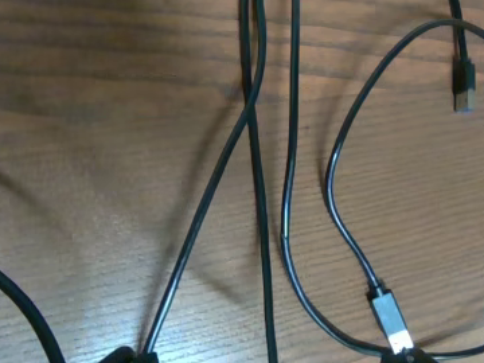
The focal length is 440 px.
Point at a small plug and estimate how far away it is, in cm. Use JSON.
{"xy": [463, 67], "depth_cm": 29.2}
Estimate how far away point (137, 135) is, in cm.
22.0
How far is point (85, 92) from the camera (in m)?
0.211
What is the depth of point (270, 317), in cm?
24.5
